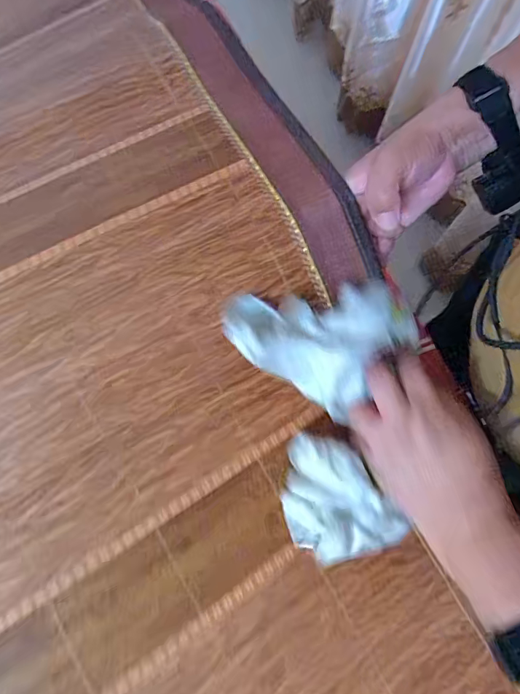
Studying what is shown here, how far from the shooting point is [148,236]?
322 millimetres

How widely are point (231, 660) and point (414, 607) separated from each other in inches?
5.68

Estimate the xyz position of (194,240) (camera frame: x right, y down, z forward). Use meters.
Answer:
(-0.049, -0.081, 0.319)

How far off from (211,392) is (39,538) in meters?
0.145

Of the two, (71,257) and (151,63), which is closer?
(71,257)

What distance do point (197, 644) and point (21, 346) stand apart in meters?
0.232

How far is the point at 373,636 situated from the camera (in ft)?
1.140

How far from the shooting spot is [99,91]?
363mm

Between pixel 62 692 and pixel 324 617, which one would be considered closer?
pixel 62 692

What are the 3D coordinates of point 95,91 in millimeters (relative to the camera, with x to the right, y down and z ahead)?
(-144, -224, 361)

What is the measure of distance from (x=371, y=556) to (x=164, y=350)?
0.222 metres

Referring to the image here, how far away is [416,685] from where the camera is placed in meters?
0.350

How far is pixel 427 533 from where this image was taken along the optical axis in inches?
12.25

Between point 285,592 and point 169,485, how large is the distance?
113mm

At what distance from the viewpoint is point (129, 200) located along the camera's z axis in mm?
333

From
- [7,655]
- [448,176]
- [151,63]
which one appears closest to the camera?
[7,655]

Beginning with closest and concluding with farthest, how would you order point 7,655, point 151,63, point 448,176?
point 7,655, point 448,176, point 151,63

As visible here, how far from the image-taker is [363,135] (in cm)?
123.6

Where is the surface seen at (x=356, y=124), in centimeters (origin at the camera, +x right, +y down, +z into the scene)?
(28.1, -65.1, 120.7)

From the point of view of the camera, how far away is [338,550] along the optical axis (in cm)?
33.0

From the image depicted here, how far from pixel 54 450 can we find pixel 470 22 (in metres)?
1.019

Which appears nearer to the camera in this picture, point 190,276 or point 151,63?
point 190,276

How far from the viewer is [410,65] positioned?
35.20 inches
